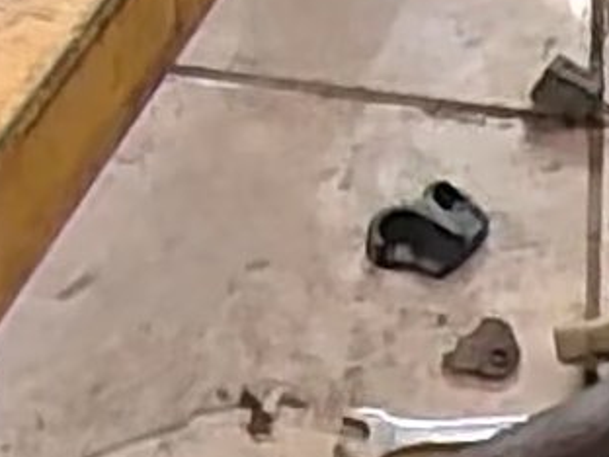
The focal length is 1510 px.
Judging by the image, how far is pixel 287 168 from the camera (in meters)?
0.718

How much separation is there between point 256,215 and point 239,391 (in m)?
0.099

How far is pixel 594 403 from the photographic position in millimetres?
583

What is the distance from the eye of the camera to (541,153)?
73.1 cm

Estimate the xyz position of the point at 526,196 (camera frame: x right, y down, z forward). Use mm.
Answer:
(103, -15, 713)

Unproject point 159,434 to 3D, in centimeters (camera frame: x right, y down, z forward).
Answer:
(-5.9, 8.4, 60.9)

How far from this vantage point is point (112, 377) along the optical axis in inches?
24.62

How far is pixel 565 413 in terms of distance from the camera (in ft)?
1.907

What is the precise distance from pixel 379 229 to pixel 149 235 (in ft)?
0.343

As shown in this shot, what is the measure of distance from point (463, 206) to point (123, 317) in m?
0.166

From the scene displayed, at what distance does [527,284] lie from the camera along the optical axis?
676 mm

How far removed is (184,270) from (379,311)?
0.088 meters

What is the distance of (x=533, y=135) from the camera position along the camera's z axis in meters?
0.739

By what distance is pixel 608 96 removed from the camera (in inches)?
30.22

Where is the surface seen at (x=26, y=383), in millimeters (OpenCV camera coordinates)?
(-116, 65, 622)

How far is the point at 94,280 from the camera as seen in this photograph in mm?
661
